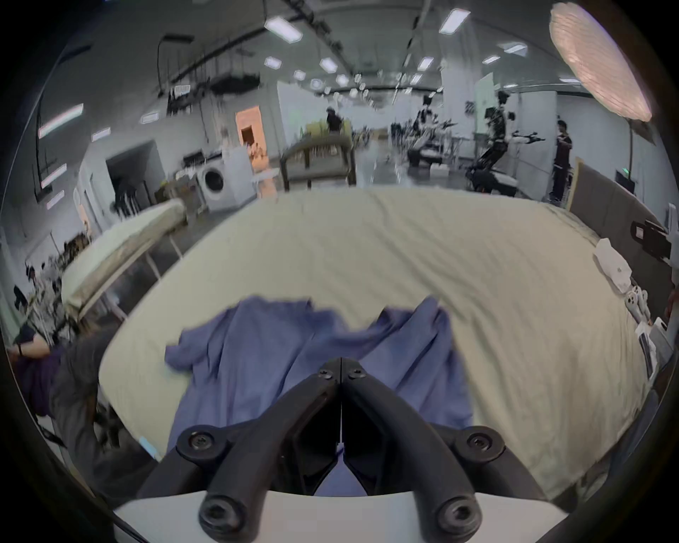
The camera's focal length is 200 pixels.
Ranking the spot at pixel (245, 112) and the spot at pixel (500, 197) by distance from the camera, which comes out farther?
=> The spot at pixel (245, 112), I'd say.
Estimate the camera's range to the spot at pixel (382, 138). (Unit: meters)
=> 5.79 metres or so.
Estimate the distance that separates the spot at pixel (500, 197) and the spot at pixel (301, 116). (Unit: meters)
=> I'd say 7.29 metres.
